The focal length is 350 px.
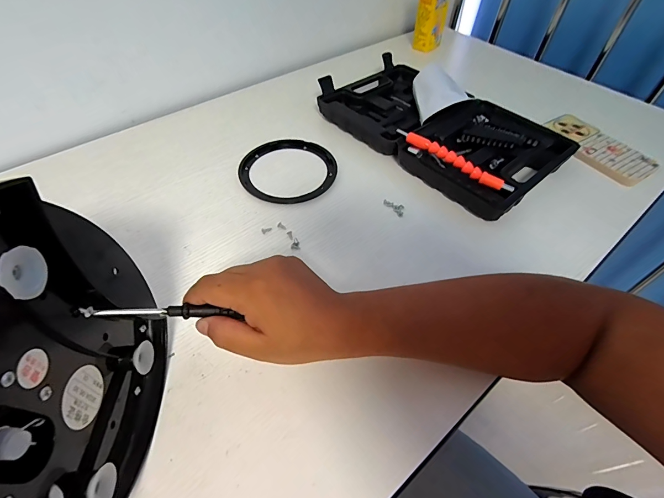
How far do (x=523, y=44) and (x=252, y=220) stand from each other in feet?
3.036

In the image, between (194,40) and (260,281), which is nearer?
(260,281)

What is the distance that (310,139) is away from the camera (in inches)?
21.18

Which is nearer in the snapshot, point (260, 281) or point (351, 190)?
point (260, 281)

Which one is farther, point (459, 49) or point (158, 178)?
point (459, 49)

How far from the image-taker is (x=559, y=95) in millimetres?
788

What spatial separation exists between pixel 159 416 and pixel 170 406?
0.010 m

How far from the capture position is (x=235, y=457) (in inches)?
10.75

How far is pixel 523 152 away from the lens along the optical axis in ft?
1.661

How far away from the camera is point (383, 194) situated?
467 millimetres

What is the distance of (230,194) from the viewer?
1.497 ft

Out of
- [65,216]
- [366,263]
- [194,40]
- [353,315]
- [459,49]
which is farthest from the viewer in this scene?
[194,40]

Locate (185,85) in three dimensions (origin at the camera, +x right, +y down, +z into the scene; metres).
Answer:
(-0.563, -0.631, 1.352)

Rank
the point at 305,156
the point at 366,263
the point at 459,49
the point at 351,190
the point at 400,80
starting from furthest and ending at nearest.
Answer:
the point at 459,49 > the point at 400,80 > the point at 305,156 > the point at 351,190 > the point at 366,263

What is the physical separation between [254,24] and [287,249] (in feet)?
4.375

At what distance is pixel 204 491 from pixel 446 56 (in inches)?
43.30

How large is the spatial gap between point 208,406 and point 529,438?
82.8cm

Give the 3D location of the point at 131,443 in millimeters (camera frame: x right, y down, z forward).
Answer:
(-157, 151, 274)

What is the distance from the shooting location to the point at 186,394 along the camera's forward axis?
0.302m

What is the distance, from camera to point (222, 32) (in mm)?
1382

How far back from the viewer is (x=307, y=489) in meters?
0.259

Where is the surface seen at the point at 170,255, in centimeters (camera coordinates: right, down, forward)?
(-18.1, 0.8, 39.3)

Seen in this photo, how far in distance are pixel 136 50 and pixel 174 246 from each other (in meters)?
1.197
